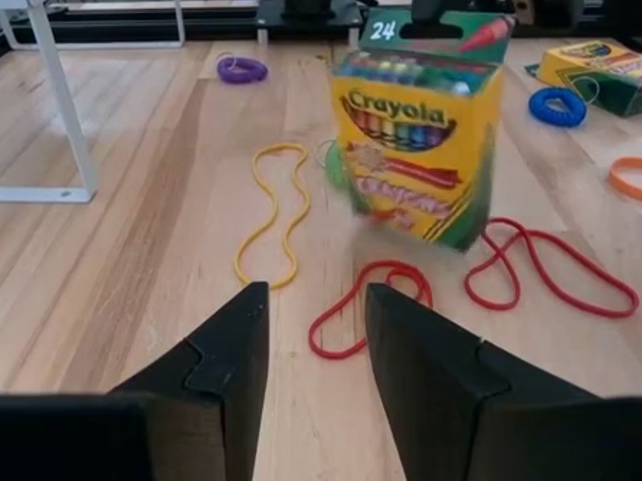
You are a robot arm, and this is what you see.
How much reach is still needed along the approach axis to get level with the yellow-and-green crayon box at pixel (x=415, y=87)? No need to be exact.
Estimated 11 cm.
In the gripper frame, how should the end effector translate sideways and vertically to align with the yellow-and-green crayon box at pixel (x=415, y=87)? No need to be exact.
Move 5 cm right and 4 cm up.
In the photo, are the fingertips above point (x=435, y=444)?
Yes.
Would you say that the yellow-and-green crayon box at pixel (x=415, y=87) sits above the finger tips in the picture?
Yes.
